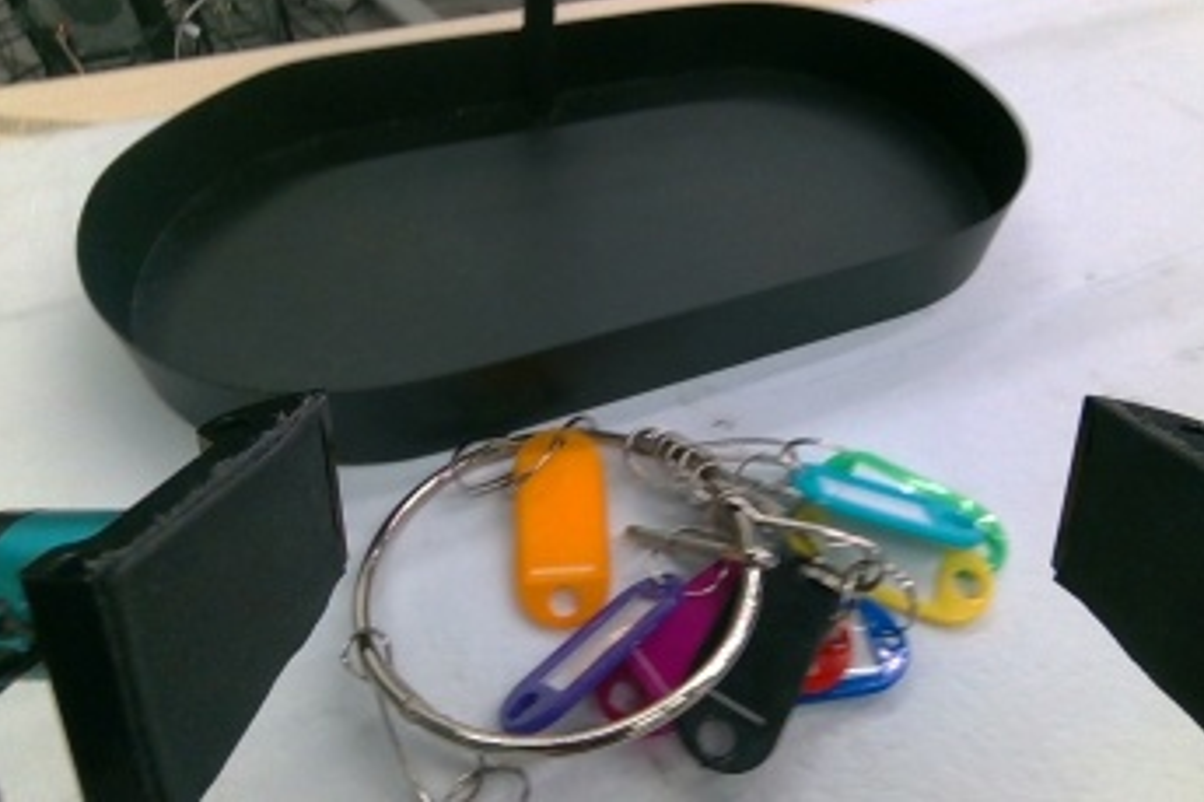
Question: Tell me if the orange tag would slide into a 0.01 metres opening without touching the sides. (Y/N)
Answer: N

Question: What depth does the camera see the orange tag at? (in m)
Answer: About 0.190 metres.

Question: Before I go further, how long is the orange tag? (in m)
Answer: around 0.047 metres

